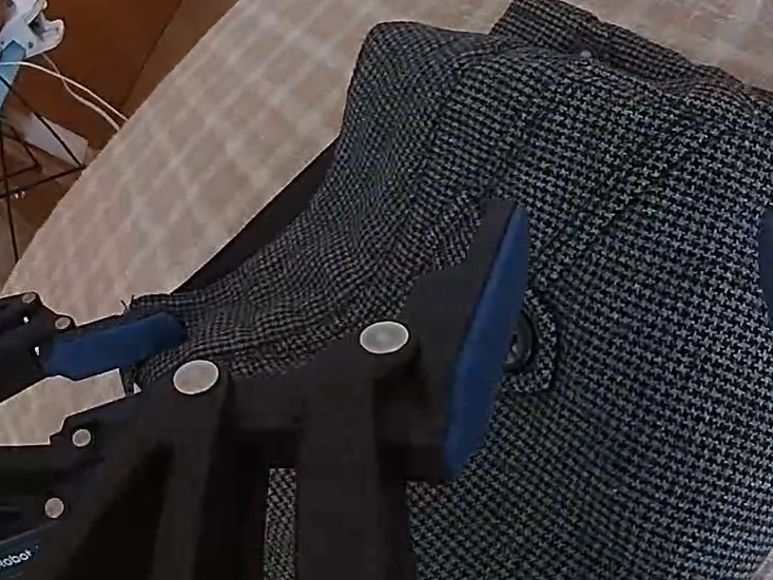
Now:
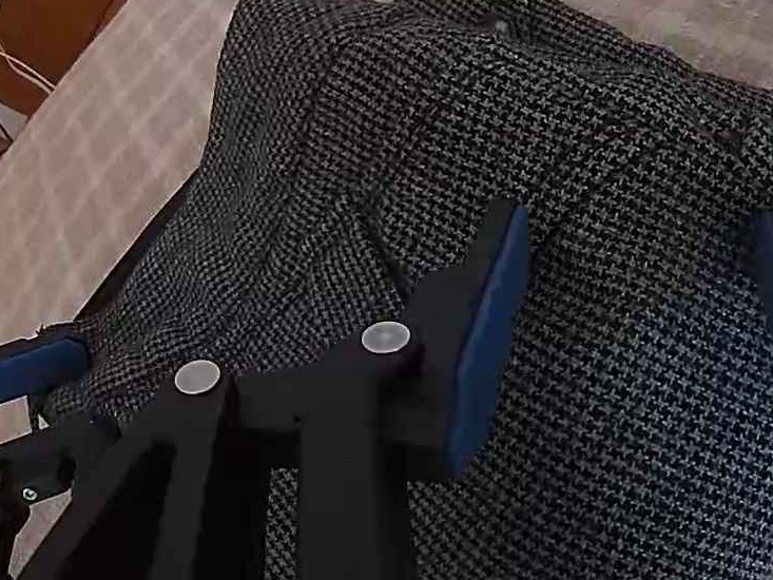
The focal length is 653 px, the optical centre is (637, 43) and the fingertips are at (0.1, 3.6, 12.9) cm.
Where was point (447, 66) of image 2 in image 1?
[554, 81]
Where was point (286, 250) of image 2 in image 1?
[411, 240]
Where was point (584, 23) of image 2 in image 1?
[654, 51]
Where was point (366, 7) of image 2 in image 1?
[480, 39]
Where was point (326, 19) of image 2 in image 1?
[448, 49]
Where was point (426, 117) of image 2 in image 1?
[535, 120]
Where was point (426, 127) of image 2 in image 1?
[535, 127]
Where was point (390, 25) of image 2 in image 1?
[502, 53]
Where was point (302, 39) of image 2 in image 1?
[428, 65]
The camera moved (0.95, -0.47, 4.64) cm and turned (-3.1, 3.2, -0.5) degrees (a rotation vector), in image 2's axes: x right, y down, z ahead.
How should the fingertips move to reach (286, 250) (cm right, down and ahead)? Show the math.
In image 1: (411, 240)
Lens distortion: too large to triangulate
Estimated depth ≈ 13.9 cm
Right of the camera ≈ -8.7 cm
Down from the camera ≈ 5.1 cm
From the fingertips = (right, down, depth) − fingertips = (-8.7, 5.1, 13.9) − (0.1, 3.6, 12.9) = (-8.8, 1.5, 1.0) cm
Between the fingers? no
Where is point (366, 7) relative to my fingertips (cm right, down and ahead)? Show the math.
In image 1: (480, 39)
Lens distortion: too large to triangulate
Estimated depth ≈ 16.0 cm
Right of the camera ≈ -7.1 cm
Down from the camera ≈ -0.9 cm
From the fingertips = (right, down, depth) − fingertips = (-7.1, -0.9, 16.0) − (0.1, 3.6, 12.9) = (-7.2, -4.5, 3.1) cm
Between the fingers? no
